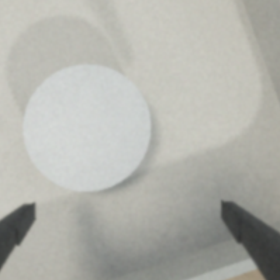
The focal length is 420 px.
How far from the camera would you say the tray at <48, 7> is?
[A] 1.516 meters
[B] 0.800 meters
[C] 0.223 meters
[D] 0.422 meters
C
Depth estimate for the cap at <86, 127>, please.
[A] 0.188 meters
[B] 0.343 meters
A
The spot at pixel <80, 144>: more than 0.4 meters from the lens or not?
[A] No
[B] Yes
A
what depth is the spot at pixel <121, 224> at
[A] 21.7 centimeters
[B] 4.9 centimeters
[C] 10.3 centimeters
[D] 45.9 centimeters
A
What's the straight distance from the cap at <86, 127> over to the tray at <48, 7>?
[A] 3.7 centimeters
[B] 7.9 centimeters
B
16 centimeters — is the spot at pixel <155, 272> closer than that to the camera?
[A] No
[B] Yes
A
